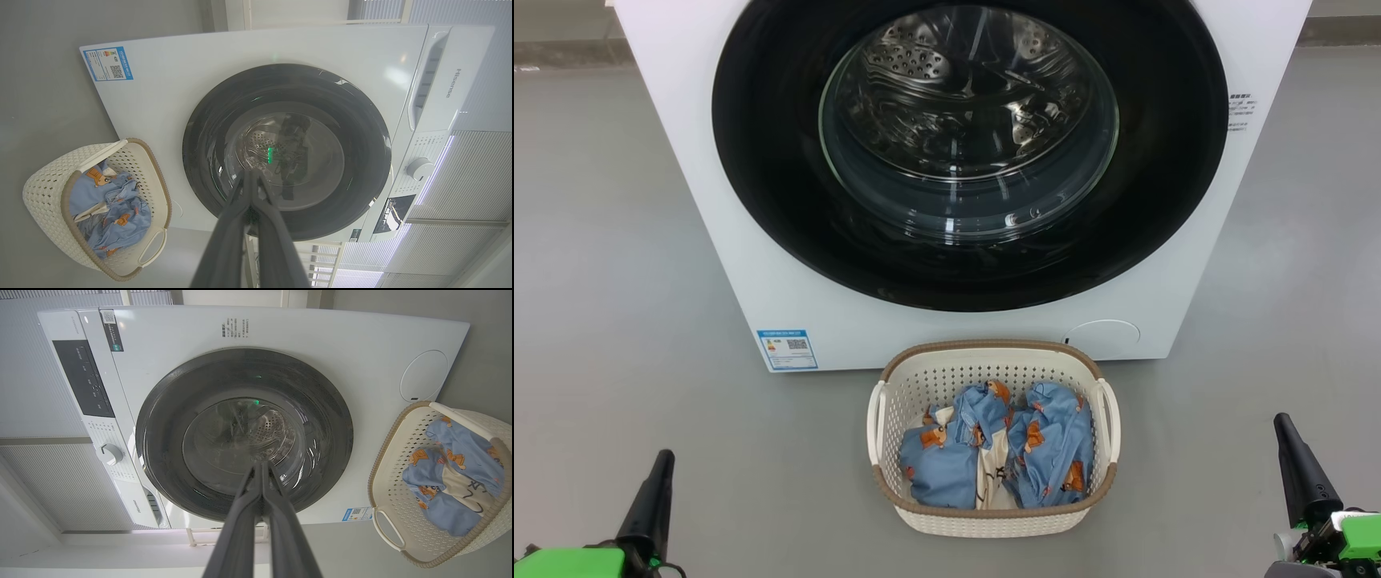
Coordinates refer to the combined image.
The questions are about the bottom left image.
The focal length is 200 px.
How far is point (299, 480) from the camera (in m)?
0.524
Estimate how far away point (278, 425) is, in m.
0.488
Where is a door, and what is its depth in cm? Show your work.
Pixel: (168, 409)
Endpoints: (137, 446), (350, 418)
Size in pixels = √((350 - 137)² + (446 - 418)²) = 215 px
Actual size ≈ 45.1 cm
Distance from the camera = focal length · actual size / size in pixels = 200 · 45.1 / 215 = 42.0 cm
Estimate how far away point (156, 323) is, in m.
0.329
